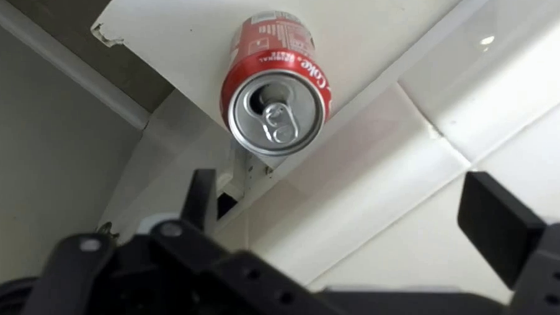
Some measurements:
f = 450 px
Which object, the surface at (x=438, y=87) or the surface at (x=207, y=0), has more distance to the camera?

The surface at (x=207, y=0)

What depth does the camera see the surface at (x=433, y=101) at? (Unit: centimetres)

27.6 cm

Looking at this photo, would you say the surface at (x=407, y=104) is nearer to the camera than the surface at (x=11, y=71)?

Yes

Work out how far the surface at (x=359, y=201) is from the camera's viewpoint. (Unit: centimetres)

30.2 cm

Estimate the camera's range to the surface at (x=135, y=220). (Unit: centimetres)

54.2 cm

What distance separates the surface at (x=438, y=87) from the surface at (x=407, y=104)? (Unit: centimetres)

2.1 cm

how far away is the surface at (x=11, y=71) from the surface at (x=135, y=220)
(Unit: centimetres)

60.3 cm

